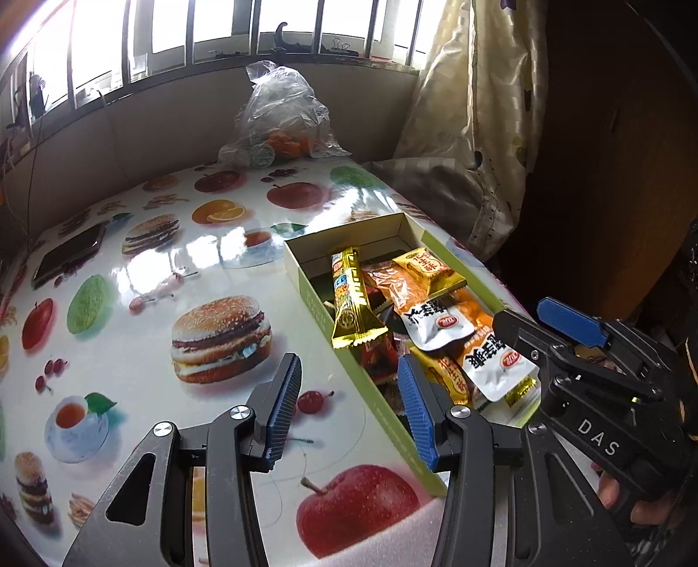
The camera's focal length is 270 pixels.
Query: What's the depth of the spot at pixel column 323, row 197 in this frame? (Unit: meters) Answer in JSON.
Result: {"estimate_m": 0.376}
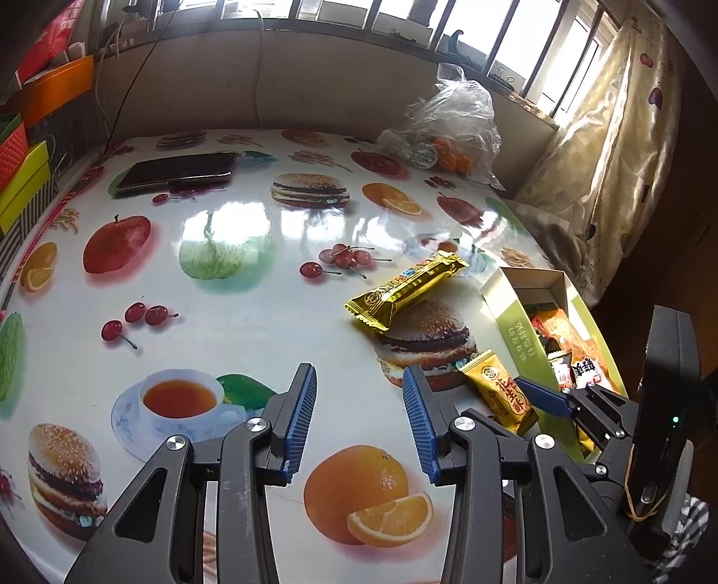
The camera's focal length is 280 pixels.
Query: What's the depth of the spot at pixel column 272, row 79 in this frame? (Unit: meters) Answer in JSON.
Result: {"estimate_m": 0.363}
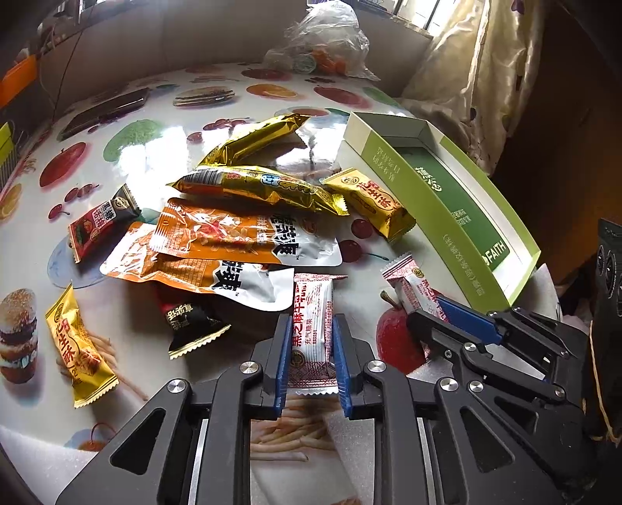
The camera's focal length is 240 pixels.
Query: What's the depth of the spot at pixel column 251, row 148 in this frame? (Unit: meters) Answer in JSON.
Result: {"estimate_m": 0.194}
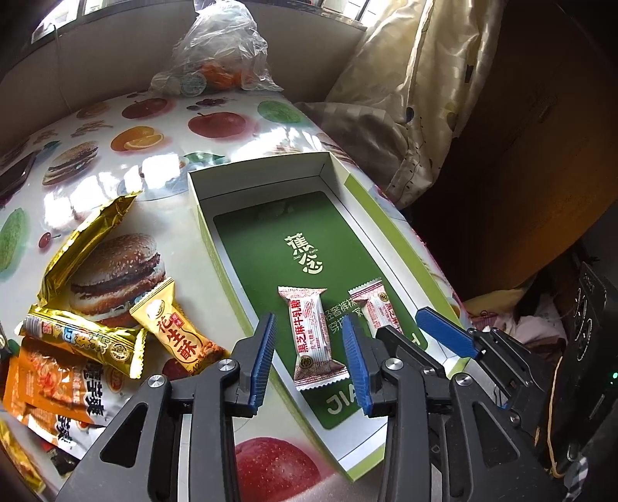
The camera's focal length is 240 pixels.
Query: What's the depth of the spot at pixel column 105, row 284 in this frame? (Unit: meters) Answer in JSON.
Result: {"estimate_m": 0.133}
